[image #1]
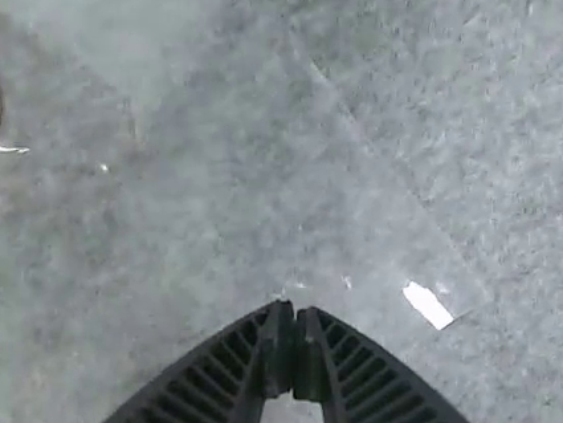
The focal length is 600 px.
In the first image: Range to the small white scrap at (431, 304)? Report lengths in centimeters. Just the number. 25.2
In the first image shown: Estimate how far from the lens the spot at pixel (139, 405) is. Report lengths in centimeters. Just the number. 9.7
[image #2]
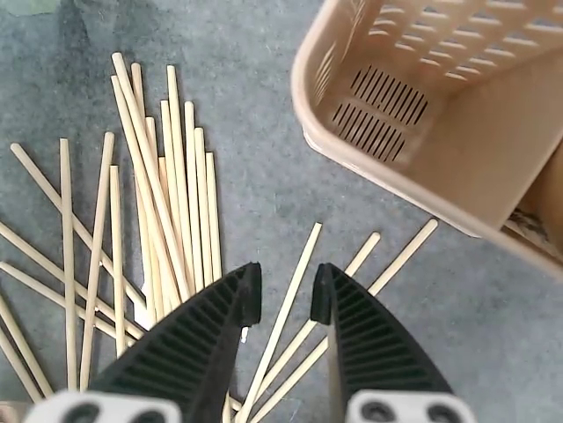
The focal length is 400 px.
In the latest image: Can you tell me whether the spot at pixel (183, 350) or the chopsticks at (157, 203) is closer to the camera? spot at pixel (183, 350)
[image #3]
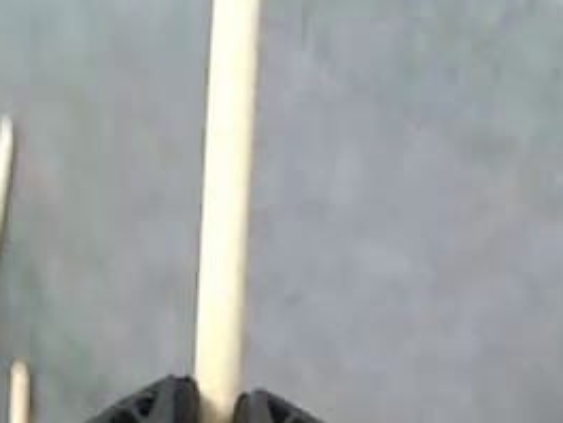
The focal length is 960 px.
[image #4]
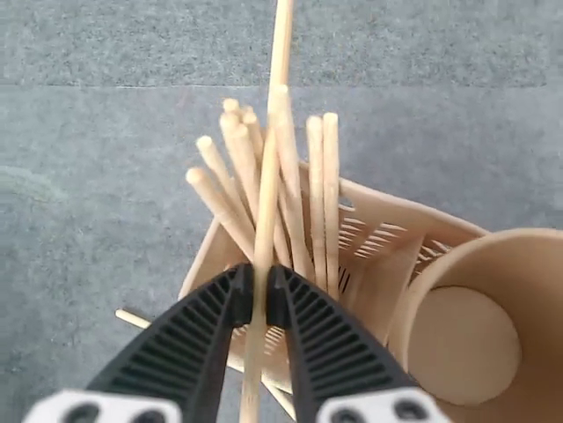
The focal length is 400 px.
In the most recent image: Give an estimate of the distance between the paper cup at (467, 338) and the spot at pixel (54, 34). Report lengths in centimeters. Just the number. 41.7
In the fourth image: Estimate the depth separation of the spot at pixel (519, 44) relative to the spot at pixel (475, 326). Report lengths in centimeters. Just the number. 16.6
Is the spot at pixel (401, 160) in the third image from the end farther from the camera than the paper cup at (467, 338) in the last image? Yes
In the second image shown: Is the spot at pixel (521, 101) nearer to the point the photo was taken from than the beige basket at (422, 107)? Yes
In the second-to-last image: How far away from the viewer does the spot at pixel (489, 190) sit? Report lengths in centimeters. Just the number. 40.2
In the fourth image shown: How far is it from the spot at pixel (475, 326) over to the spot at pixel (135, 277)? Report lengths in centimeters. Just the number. 23.9
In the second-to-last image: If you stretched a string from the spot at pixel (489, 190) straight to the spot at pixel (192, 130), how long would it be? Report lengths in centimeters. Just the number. 12.7
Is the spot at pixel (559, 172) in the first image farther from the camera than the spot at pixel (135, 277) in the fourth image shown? No
